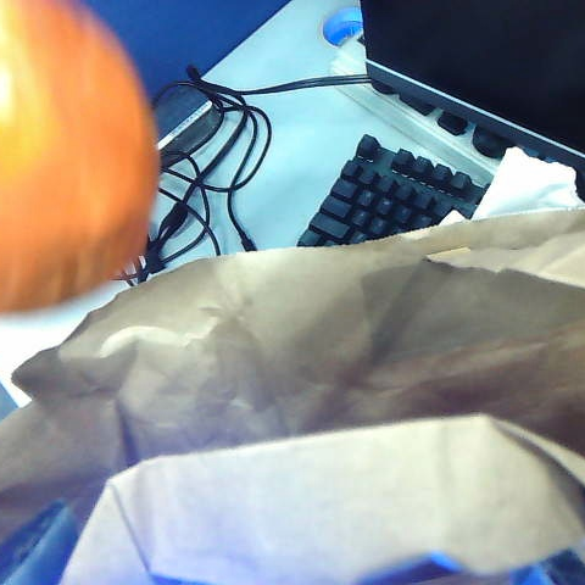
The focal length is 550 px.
What's the lateral misalignment of the black keyboard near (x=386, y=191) relative to the jaws?
a. left 4.2 cm
b. right 4.2 cm
b. right 4.2 cm
What's the distance to the black keyboard from the camera position?
a. 104.5 cm
b. 50.5 cm
c. 24.4 cm
d. 11.8 cm
b. 50.5 cm
